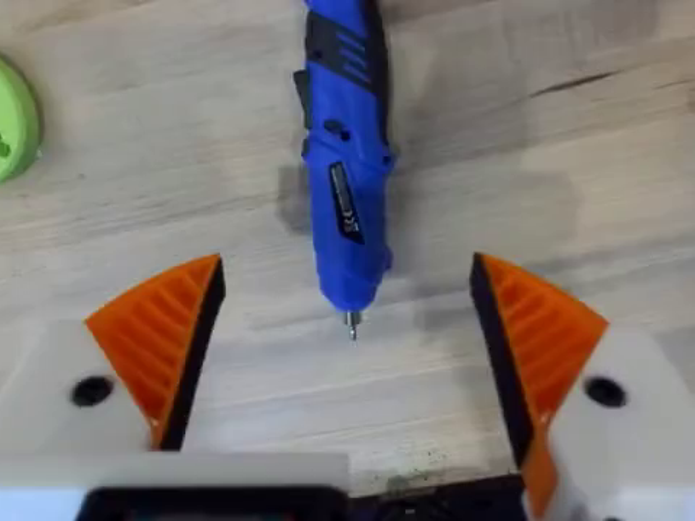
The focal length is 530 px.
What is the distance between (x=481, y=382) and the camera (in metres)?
0.39

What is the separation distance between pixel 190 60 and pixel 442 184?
0.18 metres

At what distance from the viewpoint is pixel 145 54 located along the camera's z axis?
1.091 ft

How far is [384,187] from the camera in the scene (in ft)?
1.07

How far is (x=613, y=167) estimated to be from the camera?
34.4cm

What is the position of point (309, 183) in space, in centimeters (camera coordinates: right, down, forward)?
(-2.3, -4.7, 32.1)

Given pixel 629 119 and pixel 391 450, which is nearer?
pixel 629 119

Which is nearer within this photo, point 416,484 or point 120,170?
point 120,170

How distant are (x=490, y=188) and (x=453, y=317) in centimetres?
9.4

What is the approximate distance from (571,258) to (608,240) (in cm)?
2.7

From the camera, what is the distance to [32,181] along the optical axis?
0.36m

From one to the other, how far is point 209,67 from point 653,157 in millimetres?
290

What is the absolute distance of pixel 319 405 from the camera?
0.40 meters

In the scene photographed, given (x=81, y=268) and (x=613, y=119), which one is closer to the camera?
(x=613, y=119)

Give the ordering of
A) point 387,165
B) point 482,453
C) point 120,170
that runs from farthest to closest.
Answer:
point 482,453, point 120,170, point 387,165

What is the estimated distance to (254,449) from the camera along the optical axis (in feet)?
1.36

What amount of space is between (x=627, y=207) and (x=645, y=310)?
2.98 inches

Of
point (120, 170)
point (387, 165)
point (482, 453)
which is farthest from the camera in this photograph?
point (482, 453)

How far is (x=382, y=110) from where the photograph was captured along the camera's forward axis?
1.018ft

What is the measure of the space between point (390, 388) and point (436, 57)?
0.764 feet

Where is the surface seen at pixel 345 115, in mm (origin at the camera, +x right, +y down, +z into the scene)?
(-1, -83, 301)

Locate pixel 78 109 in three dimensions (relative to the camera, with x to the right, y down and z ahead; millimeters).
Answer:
(-176, -100, 344)

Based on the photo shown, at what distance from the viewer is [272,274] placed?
37.2 cm
